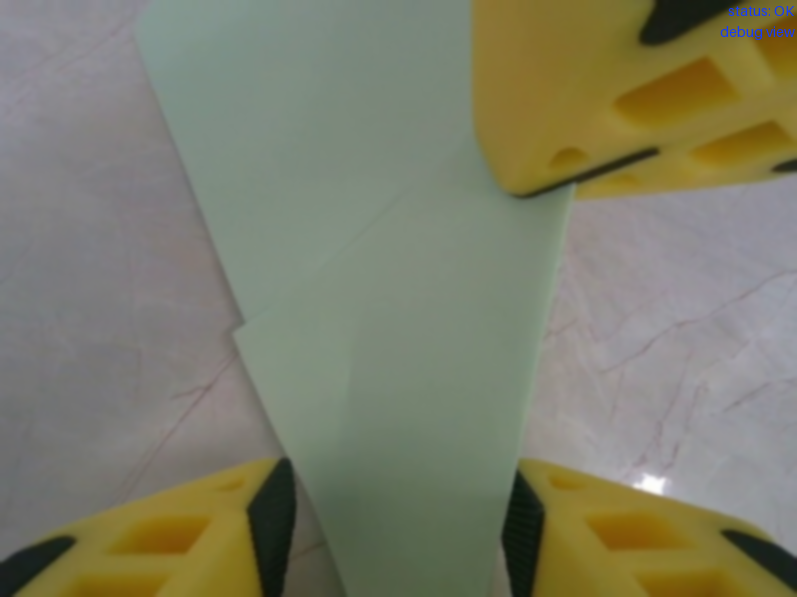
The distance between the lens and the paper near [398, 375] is 10.1 centimeters.
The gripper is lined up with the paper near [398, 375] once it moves 0.1 centimeters right and 1.4 centimeters up.
